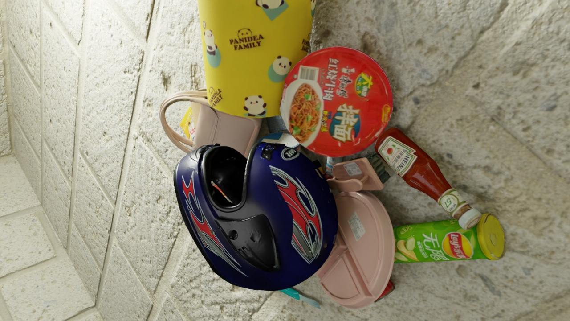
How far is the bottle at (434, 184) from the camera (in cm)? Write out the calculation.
Opposite edges: (381, 134), (477, 223)
True size: about 21.2 cm
Apparent size = sqrt((477 - 381)^2 + (223 - 134)^2) = 131 px
Focal length: about 410 px
Depth = focal length * true size / apparent size = 410 * 21.2 / 131 = 66.4 cm
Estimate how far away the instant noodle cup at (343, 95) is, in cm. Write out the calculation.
Opposite edges: (280, 102), (392, 102)
True size: about 20.1 cm
Apparent size = 392 - 280 = 112 px
Depth = focal length * true size / apparent size = 410 * 20.1 / 112 = 73.6 cm
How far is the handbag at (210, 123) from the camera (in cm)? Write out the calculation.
Opposite edges: (160, 105), (250, 151)
True size: about 23.5 cm
Apparent size = sqrt((250 - 160)^2 + (151 - 105)^2) = 101 px
Depth = focal length * true size / apparent size = 410 * 23.5 / 101 = 95.4 cm
